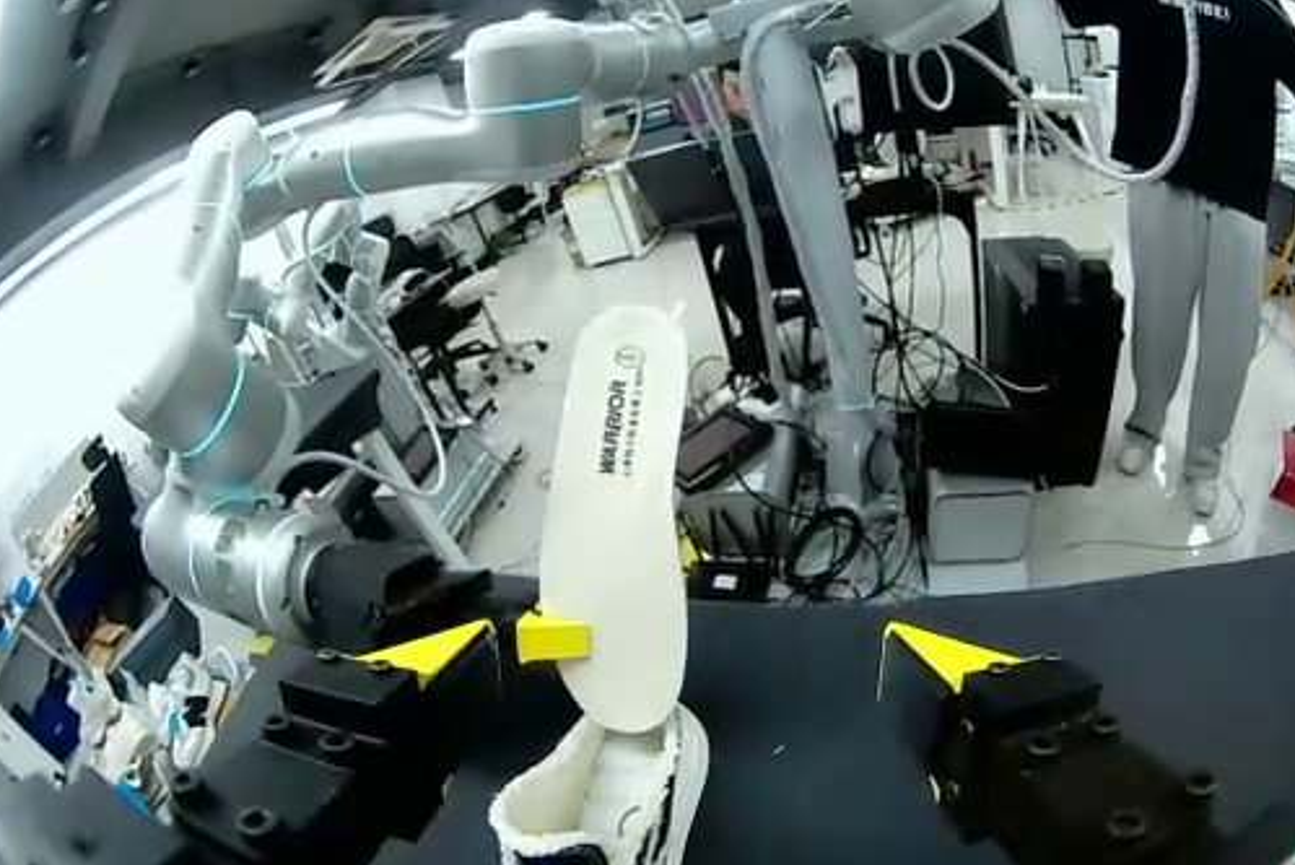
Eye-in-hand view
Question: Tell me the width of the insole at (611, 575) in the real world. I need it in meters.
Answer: I'd say 0.071 meters.

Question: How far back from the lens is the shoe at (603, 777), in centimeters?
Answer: Close to 30.1 centimeters.

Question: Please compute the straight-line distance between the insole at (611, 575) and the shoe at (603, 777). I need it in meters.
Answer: approx 0.144 meters

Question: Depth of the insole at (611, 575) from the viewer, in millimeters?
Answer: 290 millimeters.

